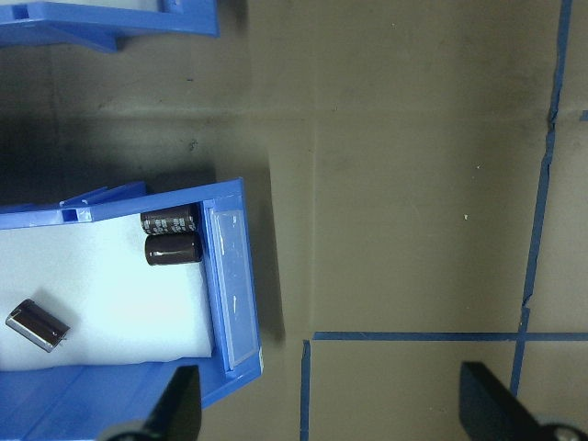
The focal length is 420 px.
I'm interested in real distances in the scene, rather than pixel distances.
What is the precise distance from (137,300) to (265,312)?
13.3 centimetres

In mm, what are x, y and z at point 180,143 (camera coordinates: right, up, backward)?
(-115, 75, -418)

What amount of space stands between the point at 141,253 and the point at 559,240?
16.86 inches

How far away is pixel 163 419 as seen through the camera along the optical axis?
0.112 metres

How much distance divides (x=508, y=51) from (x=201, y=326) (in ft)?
1.318

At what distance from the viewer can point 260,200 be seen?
0.432m

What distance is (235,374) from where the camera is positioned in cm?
39.3

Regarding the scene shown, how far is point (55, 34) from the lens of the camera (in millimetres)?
339

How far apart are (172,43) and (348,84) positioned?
17.0cm

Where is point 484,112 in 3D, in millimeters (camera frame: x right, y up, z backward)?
(181, 104, -411)

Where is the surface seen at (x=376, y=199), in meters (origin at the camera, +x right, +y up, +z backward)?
(0.080, 0.020, -0.432)

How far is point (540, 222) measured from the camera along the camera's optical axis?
0.438 m

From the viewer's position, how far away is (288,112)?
1.350 feet

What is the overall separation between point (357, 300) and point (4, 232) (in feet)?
1.179

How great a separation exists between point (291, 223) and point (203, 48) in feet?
0.617

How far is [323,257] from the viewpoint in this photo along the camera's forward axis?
1.465ft

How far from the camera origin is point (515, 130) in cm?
41.5

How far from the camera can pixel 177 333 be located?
1.441ft
